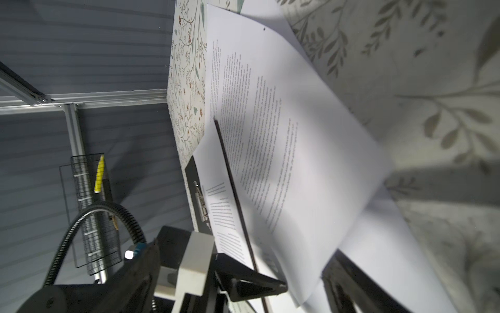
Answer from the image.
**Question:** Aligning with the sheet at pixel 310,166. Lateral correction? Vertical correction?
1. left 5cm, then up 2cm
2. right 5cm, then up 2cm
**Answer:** 2. right 5cm, then up 2cm

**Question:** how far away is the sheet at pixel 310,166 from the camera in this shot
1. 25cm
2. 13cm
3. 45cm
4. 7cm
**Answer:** 2. 13cm

